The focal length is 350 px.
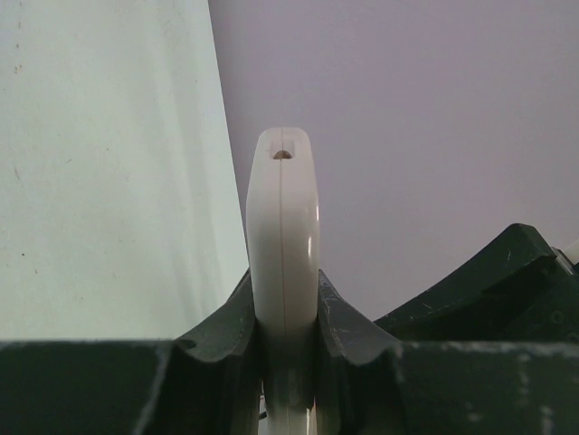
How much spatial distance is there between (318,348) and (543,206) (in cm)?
78.6

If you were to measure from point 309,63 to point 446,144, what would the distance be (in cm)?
31.4

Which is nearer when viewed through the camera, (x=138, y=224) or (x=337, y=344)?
(x=337, y=344)

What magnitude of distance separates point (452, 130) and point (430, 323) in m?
0.619

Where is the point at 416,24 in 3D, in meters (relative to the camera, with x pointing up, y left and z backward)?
(0.369, -0.235, -0.663)

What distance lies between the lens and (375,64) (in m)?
0.684

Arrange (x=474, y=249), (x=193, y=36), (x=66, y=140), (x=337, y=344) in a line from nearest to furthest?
(x=337, y=344) → (x=66, y=140) → (x=193, y=36) → (x=474, y=249)

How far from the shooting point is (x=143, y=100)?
36.2 centimetres

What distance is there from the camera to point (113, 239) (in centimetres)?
28.8

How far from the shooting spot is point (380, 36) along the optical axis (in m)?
0.674

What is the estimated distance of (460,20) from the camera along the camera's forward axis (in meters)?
0.651

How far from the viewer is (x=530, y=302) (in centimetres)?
15.4

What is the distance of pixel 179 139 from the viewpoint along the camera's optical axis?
0.444 m

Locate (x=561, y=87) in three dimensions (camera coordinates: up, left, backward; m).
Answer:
(0.248, -0.503, -0.655)

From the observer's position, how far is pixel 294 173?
0.087m

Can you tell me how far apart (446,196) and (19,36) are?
2.284ft

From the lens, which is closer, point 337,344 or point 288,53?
point 337,344

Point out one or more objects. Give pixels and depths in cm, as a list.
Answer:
- remote control (283, 236): 8.0 cm
- pale table (109, 181): 29.0 cm
